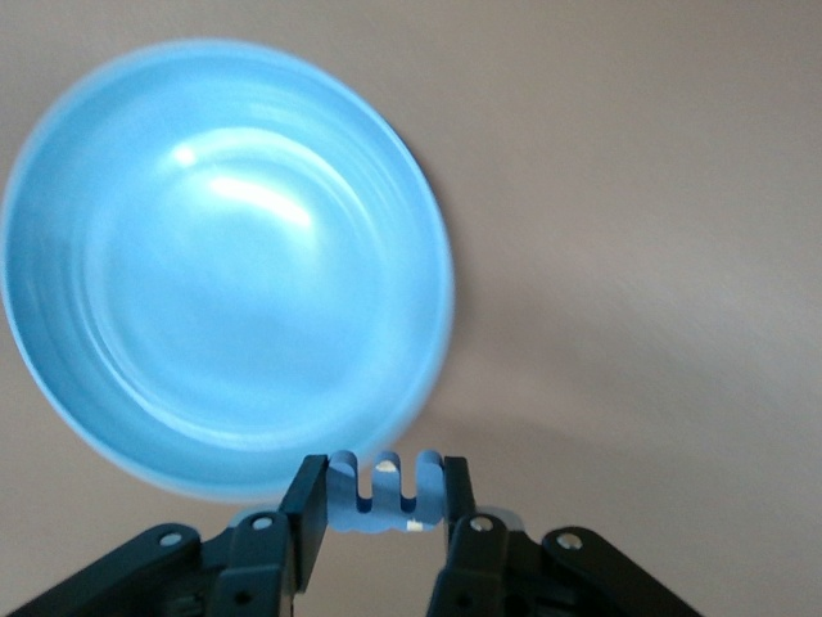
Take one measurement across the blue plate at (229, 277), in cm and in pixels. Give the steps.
Real span ≈ 19.6 cm
Edges: (23, 353), (424, 180)
Apparent span = √((424 - 23)² + (353 - 180)²) = 437 px
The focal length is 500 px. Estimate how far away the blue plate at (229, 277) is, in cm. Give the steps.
Distance = focal length × real span / apparent span = 500 × 19.6 / 437 = 22.4 cm
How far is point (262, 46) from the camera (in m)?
0.223
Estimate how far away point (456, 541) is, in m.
0.110
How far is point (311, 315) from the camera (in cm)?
23.7
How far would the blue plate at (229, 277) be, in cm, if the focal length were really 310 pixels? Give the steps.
Distance = focal length × real span / apparent span = 310 × 19.6 / 437 = 13.9 cm
